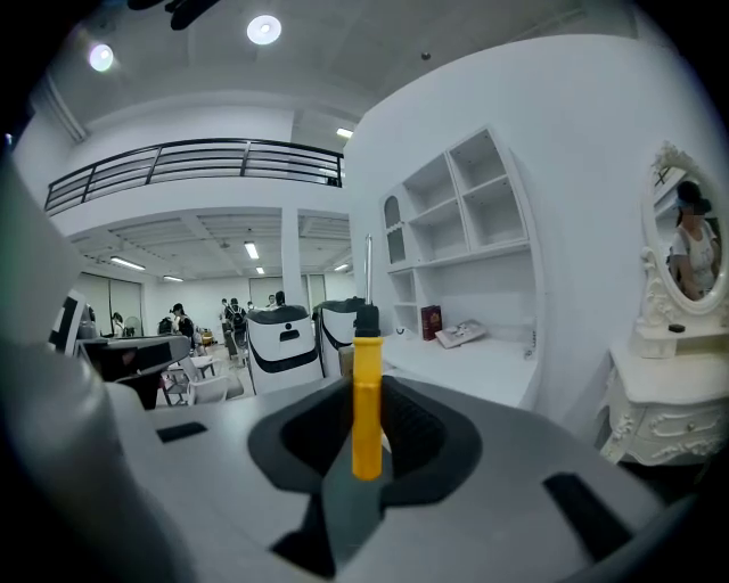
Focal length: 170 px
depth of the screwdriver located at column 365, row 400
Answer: 9.9 centimetres
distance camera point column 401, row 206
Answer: 118.9 centimetres
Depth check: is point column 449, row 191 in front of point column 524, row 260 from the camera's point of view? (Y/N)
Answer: N
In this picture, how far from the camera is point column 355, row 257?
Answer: 253.0 centimetres
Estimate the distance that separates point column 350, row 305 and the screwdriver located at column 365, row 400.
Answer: 159.9 centimetres
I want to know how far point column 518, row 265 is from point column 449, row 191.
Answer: 70.5 centimetres
